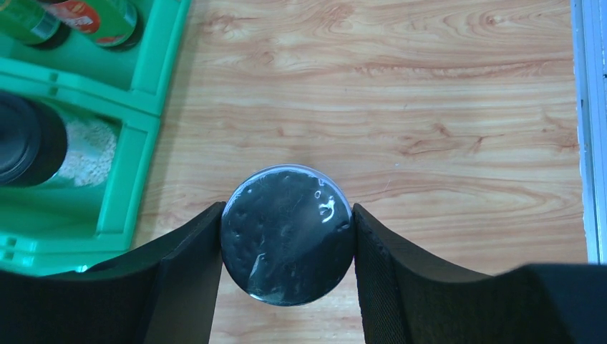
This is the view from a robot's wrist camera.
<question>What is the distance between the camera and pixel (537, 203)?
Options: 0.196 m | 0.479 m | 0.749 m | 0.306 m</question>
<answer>0.306 m</answer>
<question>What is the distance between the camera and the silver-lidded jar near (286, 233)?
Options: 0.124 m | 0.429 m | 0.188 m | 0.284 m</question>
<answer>0.124 m</answer>
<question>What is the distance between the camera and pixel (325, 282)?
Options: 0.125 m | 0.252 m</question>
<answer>0.125 m</answer>
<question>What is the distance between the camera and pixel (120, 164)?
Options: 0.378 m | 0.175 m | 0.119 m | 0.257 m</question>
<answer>0.257 m</answer>
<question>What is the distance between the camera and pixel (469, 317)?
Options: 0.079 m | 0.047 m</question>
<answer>0.047 m</answer>
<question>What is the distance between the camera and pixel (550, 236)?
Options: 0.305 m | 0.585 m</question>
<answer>0.305 m</answer>
